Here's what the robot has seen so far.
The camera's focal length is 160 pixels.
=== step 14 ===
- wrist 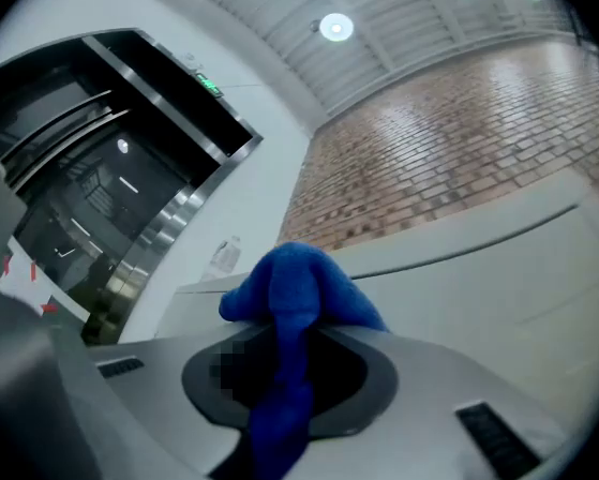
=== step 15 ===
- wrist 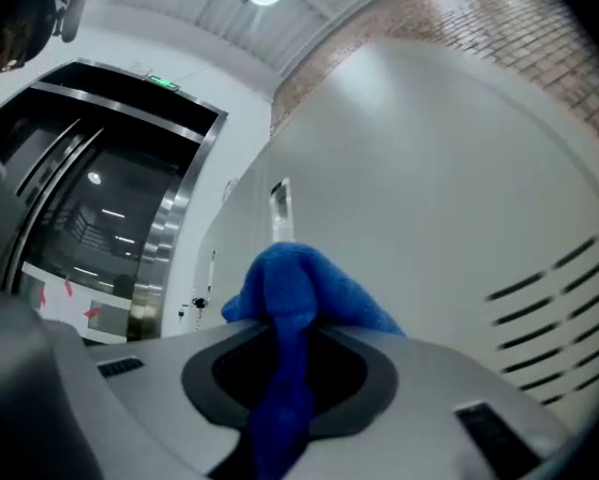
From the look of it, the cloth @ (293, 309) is 0.1 m from the camera.
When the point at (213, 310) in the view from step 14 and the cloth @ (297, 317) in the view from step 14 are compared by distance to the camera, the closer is the cloth @ (297, 317) in the view from step 14.
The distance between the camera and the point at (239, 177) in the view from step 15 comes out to 1.1 m.
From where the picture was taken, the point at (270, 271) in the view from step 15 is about 0.1 m away.
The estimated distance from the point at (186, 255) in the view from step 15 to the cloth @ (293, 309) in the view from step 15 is 0.8 m.
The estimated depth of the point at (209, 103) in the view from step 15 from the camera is 1.3 m.
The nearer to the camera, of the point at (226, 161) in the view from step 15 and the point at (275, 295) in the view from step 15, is the point at (275, 295) in the view from step 15.
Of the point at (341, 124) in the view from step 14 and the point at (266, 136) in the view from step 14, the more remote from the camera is the point at (341, 124) in the view from step 14.
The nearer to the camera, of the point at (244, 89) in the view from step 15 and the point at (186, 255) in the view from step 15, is the point at (186, 255) in the view from step 15.
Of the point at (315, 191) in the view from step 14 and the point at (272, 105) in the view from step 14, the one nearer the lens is the point at (315, 191) in the view from step 14.
